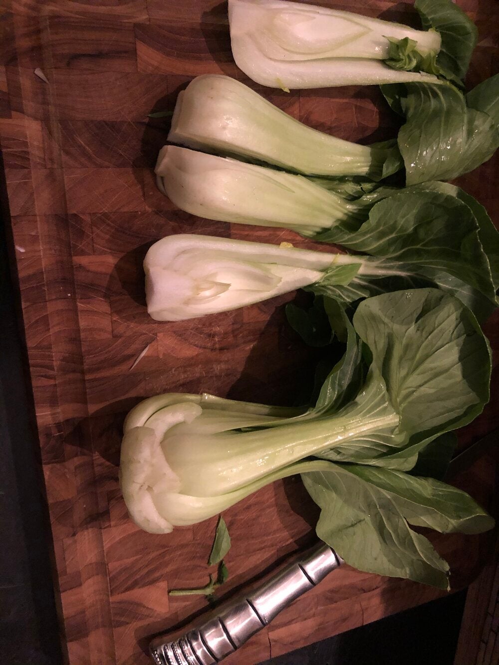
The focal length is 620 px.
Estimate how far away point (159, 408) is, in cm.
34.1
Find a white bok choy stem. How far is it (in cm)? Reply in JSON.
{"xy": [223, 455], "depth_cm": 32.3}
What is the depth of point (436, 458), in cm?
38.1
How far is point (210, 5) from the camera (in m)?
0.346
